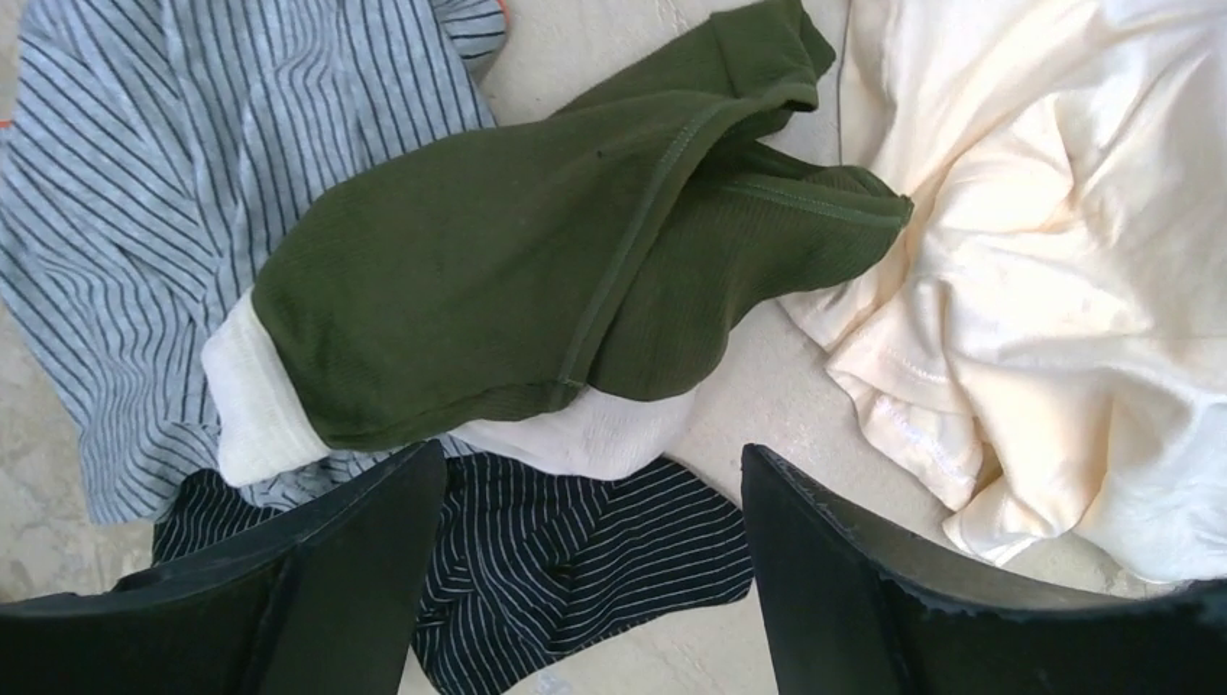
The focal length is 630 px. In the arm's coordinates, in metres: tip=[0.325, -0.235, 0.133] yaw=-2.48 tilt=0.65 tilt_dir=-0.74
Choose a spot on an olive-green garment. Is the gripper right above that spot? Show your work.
Olive-green garment: at (547, 259)
Going straight down, the gripper lands at: (618, 395)
Offset right in the image ≈ -0.022 m
Offset up in the image ≈ 0.043 m
Image right, in the arm's axes = (cos(yaw), sin(yaw)) = (cos(-2.48), sin(-2.48)) = (-0.789, -0.614)
Image up, in the arm's axes = (-sin(yaw), cos(yaw)) = (0.614, -0.789)
Move = offset right × image right + offset up × image up = -0.022 × (-0.789, -0.614) + 0.043 × (0.614, -0.789) = (0.044, -0.020) m
Goal = tip + move = (0.325, -0.235) + (0.044, -0.020) = (0.369, -0.255) m
Distance to move = √(0.044² + (-0.020)²) = 0.048 m
Lined up (within 0.02 m)? 0.048 ≥ 0.02, so no
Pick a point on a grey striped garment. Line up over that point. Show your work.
Grey striped garment: at (206, 107)
Going straight down, the gripper lands at: (618, 395)
Offset right in the image ≈ -0.158 m
Offset up in the image ≈ 0.095 m
Image right, in the arm's axes = (cos(yaw), sin(yaw)) = (cos(-2.48), sin(-2.48)) = (-0.789, -0.614)
Image up, in the arm's axes = (-sin(yaw), cos(yaw)) = (0.614, -0.789)
Move = offset right × image right + offset up × image up = -0.158 × (-0.789, -0.614) + 0.095 × (0.614, -0.789) = (0.183, 0.022) m
Goal = tip + move = (0.325, -0.235) + (0.183, 0.022) = (0.508, -0.213) m
Distance to move = √(0.183² + 0.022²) = 0.184 m
Lined up already (within 0.02 m)? 0.184 ≥ 0.02, so no
